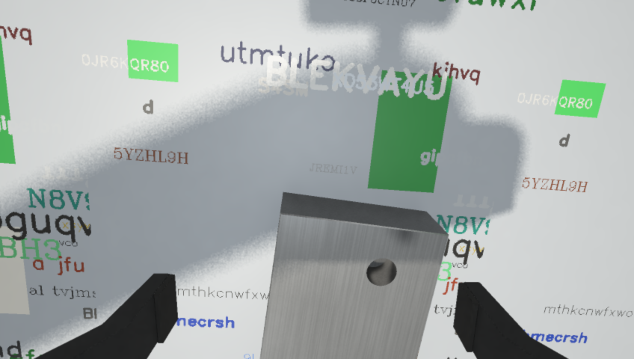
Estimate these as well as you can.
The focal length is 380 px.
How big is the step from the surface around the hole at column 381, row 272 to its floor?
~0.02 m.
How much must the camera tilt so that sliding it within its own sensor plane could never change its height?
~15 degrees.
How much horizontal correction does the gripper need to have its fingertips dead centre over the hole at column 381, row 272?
~0.03 m.
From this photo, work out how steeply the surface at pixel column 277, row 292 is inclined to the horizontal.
~0 degrees.
